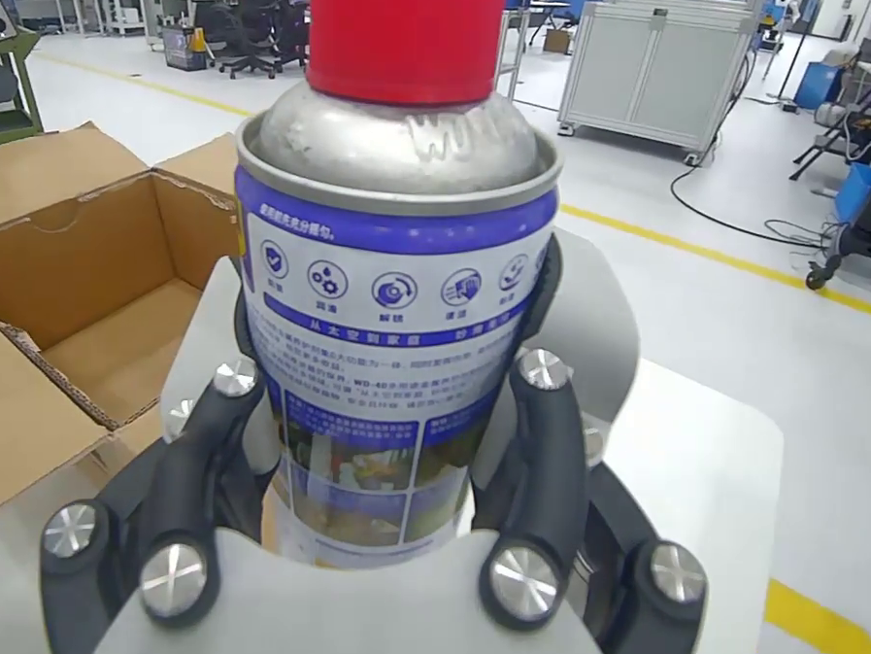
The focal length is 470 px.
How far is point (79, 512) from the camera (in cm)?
7.2
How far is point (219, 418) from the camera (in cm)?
8.1
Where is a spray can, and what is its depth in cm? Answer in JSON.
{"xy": [400, 195], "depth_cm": 6.5}
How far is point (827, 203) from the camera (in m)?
2.475
